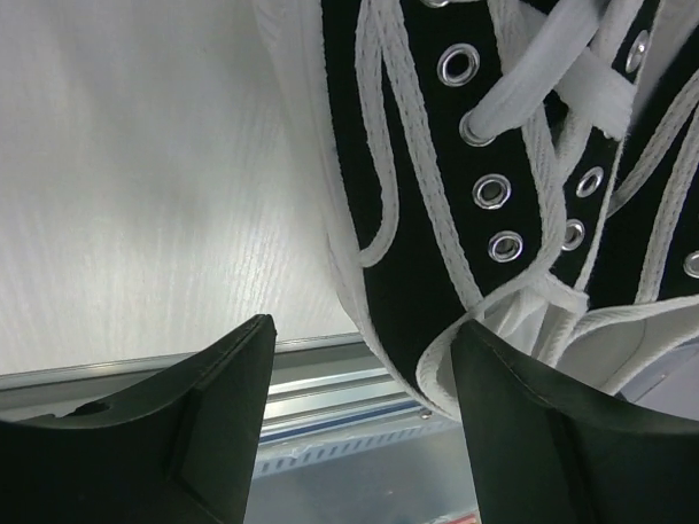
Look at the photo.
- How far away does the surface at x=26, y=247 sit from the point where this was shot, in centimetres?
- Estimated at 15 centimetres.
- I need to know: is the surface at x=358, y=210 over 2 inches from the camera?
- yes
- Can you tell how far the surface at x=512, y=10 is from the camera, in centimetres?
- 9 centimetres, roughly.
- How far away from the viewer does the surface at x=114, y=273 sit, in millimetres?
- Roughly 169 millimetres.
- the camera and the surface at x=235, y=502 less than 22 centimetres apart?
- yes
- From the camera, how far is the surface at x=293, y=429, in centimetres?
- Its depth is about 32 centimetres.
